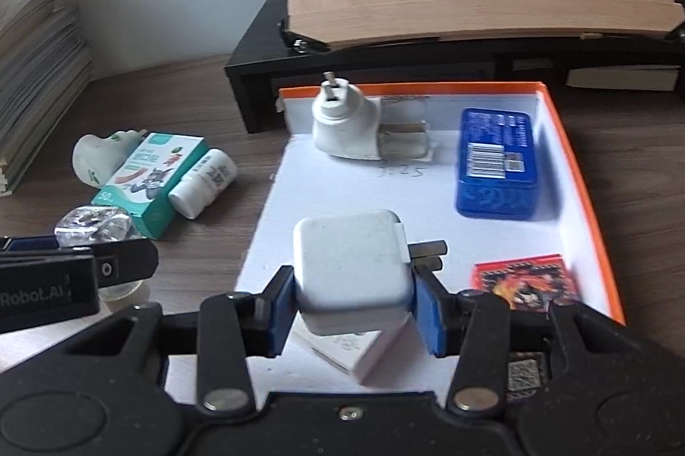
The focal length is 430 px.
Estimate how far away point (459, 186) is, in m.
0.28
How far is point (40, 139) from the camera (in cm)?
47.2
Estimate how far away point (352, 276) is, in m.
0.13
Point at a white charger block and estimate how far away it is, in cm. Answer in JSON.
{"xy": [353, 277], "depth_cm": 12.8}
